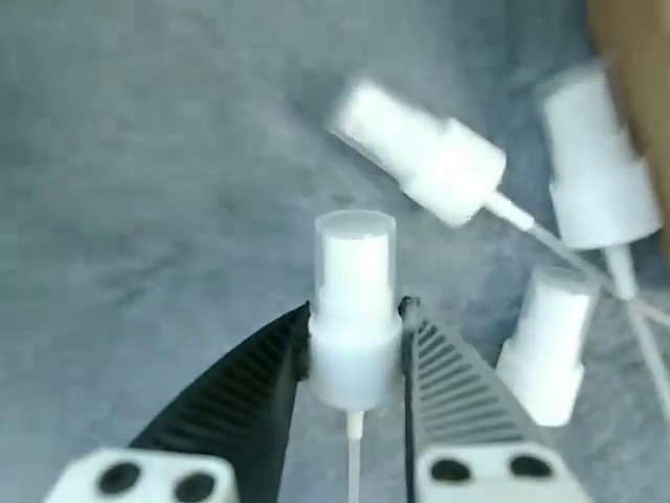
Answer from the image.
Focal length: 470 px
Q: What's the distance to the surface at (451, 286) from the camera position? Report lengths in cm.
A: 14.7
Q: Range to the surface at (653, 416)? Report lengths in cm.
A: 15.2
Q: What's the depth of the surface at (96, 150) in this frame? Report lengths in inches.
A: 5.8
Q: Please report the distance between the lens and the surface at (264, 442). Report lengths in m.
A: 0.089
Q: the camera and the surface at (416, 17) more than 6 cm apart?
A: yep
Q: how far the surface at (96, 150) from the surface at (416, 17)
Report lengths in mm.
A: 103
